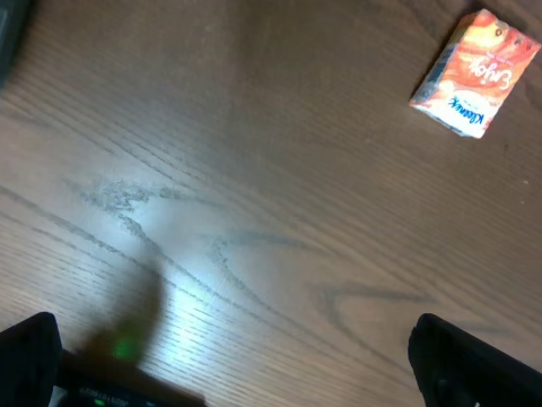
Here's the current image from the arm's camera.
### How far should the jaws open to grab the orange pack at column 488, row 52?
Probably around 5.4 centimetres.

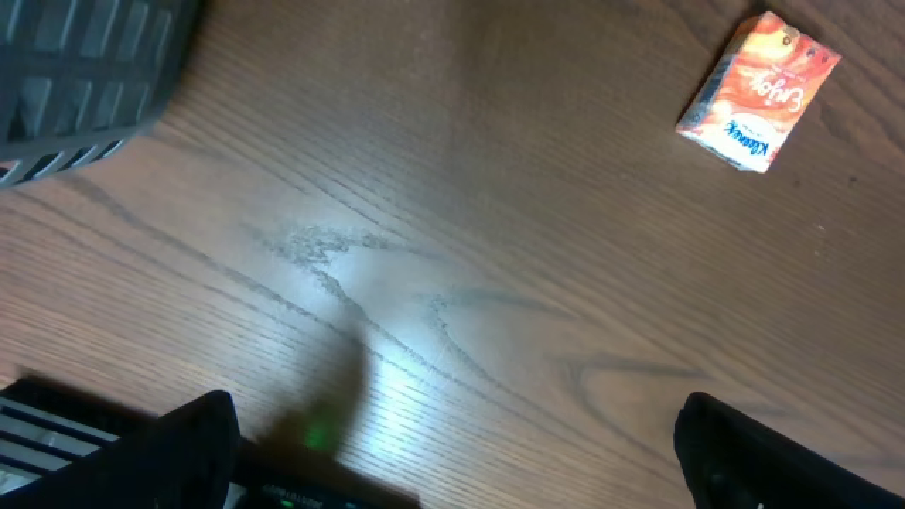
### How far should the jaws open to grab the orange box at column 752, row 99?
Probably around 5.4 centimetres.

